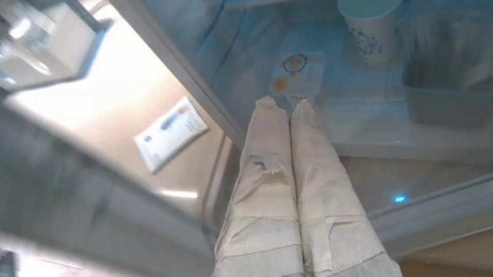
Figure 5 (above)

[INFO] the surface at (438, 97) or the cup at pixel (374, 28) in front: the surface at (438, 97)
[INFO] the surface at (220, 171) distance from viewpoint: 51.2 cm
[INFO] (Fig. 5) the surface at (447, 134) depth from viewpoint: 37.2 cm
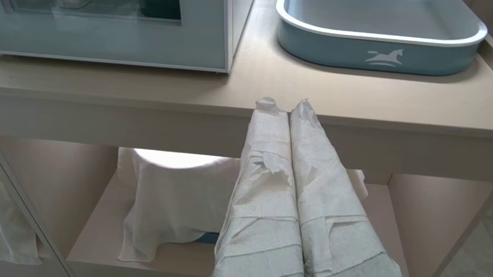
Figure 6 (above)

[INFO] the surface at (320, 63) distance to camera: 56.2 cm
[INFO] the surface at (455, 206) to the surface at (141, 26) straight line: 62.9 cm
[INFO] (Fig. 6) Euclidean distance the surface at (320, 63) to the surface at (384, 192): 60.3 cm
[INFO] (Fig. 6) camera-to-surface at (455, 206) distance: 65.2 cm
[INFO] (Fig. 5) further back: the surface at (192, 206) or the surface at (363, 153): the surface at (192, 206)
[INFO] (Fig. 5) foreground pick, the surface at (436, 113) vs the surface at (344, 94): the surface at (436, 113)
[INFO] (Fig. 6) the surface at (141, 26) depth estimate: 48.5 cm
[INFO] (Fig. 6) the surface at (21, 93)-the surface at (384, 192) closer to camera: the surface at (21, 93)
